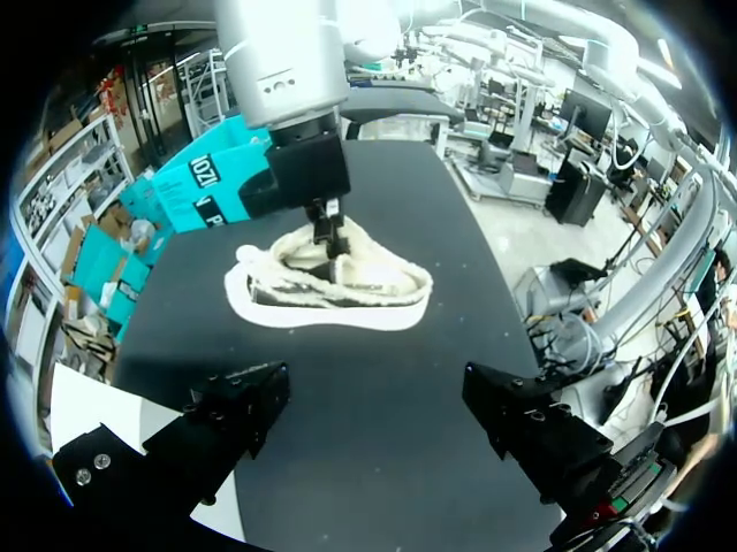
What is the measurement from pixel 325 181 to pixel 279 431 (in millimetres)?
259

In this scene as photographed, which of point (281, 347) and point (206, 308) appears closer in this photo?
point (281, 347)

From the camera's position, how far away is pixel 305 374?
10.10 inches

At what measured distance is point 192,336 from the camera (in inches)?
10.86

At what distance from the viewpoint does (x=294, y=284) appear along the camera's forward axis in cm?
24.2

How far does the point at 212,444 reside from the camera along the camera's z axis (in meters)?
0.044

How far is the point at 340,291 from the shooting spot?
0.792 ft

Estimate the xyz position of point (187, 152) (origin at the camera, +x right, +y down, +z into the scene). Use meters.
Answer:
(-0.471, -0.327, 0.404)

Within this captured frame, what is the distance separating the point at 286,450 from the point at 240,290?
0.198 meters

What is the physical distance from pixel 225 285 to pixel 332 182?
10.05 inches

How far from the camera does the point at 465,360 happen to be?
0.876 feet

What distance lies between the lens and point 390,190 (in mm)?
490

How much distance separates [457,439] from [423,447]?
3.9 centimetres

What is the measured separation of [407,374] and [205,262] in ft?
1.262

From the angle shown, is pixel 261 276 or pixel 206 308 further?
pixel 206 308

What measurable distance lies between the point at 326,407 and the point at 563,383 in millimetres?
1026

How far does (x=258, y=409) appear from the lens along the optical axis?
7.0 cm

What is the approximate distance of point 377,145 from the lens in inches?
26.12

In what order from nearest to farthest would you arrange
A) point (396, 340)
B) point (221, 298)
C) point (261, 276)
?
point (261, 276) → point (396, 340) → point (221, 298)

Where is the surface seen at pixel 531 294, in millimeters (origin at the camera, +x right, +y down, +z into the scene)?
(705, 55, 938)

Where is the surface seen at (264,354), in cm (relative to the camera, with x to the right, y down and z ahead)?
(-13.6, 8.9, 26.8)

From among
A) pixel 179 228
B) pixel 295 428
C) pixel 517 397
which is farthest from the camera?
pixel 179 228

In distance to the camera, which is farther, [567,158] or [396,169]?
[567,158]
